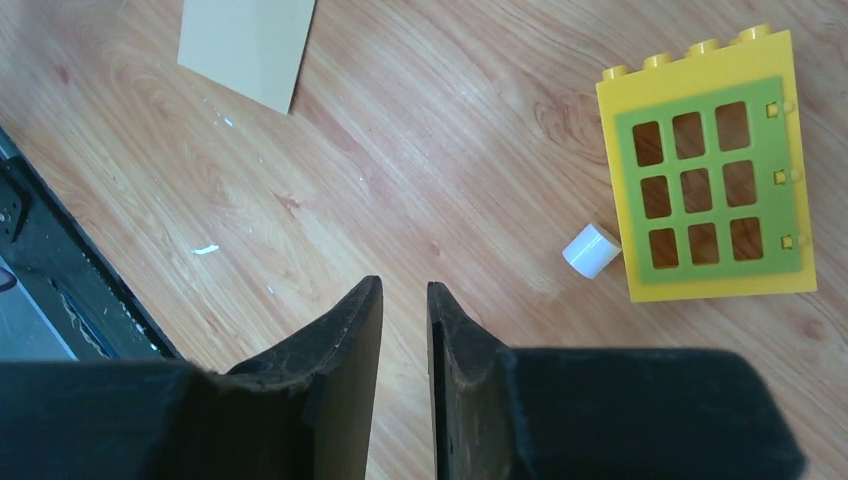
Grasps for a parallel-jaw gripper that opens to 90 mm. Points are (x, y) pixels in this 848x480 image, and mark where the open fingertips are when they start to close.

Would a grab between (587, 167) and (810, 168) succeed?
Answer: Yes

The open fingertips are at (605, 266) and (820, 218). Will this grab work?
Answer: Yes

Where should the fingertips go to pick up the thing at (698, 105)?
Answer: [[588, 189], [818, 149]]

